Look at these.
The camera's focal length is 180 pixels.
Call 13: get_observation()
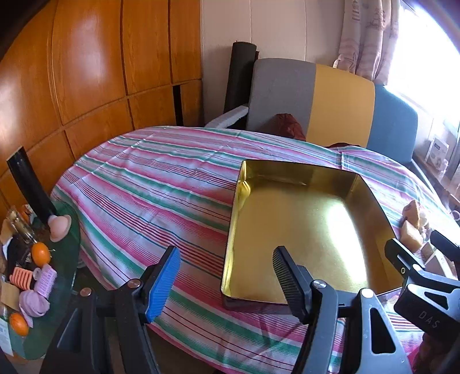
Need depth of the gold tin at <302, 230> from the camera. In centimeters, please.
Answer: Approx. 27.9 centimetres
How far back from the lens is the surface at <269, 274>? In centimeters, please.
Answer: Approx. 22.6 centimetres
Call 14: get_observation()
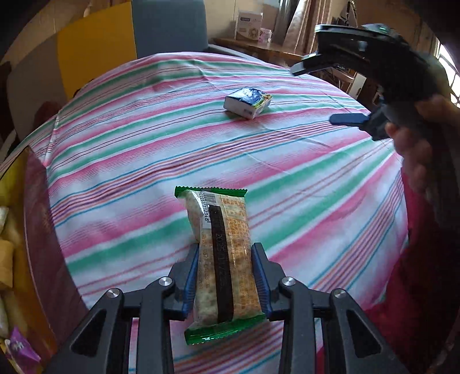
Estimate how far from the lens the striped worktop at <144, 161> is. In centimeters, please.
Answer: Approx. 18.2 centimetres
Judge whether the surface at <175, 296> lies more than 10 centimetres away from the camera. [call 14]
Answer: No
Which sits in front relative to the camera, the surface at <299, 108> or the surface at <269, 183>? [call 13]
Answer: The surface at <269, 183>
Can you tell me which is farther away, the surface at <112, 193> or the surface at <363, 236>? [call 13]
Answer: The surface at <112, 193>
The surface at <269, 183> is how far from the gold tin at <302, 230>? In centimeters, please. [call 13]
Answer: Approx. 13.4 centimetres
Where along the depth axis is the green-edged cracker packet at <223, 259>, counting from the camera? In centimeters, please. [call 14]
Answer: Approx. 10.2 centimetres
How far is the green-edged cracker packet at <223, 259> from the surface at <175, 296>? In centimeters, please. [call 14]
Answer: Approx. 4.0 centimetres
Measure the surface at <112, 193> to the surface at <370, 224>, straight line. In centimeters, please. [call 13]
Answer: Approx. 57.6 centimetres
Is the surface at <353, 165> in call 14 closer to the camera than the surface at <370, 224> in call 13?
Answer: Yes
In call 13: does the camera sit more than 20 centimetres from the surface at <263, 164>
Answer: Yes
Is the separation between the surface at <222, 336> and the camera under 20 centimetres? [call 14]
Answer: Yes
